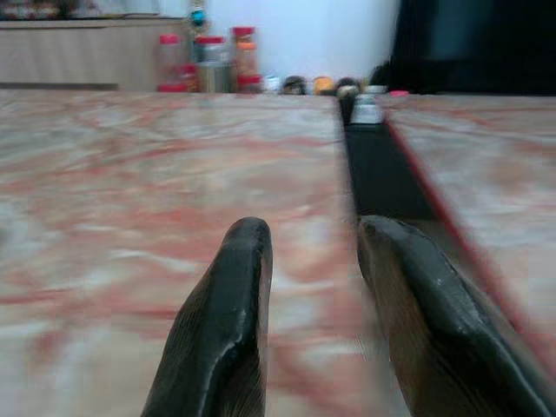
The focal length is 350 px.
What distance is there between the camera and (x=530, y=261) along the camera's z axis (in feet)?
0.906

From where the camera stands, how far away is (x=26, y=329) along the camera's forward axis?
8.50 inches

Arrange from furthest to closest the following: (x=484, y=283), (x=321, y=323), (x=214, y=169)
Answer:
1. (x=214, y=169)
2. (x=484, y=283)
3. (x=321, y=323)

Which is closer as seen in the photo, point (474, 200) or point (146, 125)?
point (474, 200)

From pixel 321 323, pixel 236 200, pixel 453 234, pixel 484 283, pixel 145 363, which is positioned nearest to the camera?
pixel 145 363

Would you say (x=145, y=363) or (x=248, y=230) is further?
(x=145, y=363)

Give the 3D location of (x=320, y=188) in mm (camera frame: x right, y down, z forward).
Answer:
(47, -20, 395)

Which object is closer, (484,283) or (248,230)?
(248,230)

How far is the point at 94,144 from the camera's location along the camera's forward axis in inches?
20.93

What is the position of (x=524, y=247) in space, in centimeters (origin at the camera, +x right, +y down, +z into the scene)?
(20.7, 3.4, 29.4)

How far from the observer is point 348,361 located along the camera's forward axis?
196 mm

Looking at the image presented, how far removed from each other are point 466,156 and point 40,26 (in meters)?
1.142

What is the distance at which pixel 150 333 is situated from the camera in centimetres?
21.3

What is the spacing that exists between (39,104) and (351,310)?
2.929ft

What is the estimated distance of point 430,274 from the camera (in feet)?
0.213

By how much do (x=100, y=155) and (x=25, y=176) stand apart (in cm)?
9.5

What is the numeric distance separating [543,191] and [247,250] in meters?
0.430

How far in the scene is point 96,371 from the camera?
0.191 m

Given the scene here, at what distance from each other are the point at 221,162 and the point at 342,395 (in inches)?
13.48

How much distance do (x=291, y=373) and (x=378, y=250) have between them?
0.133m

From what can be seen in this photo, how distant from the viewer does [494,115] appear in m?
0.765

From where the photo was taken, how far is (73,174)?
432 millimetres

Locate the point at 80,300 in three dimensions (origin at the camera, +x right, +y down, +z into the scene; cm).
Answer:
(-13.5, 6.3, 23.9)
